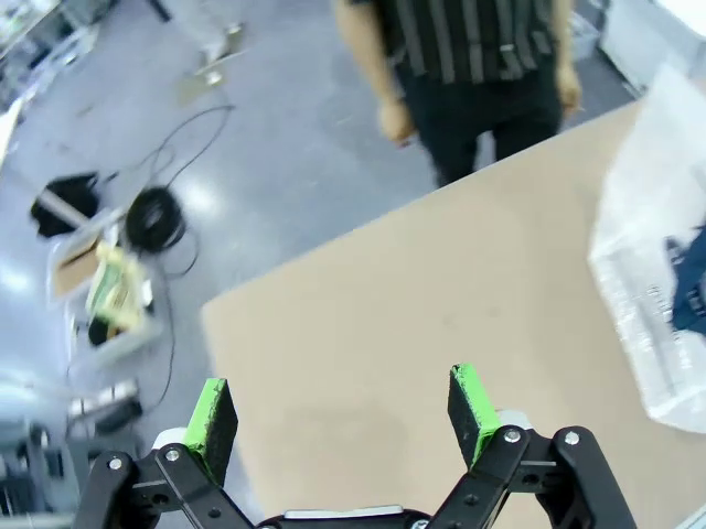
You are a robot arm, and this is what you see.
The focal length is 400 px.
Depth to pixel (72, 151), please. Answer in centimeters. Depth: 243.2 centimeters.
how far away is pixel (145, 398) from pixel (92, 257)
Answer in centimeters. It's about 76.4 centimeters.
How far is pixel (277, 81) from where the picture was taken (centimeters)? Close to 202.5 centimeters.
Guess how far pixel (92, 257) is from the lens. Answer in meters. It's roughly 1.736 meters from the lens.
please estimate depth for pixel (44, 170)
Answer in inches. 98.1 inches.
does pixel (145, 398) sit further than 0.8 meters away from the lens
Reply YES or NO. YES.
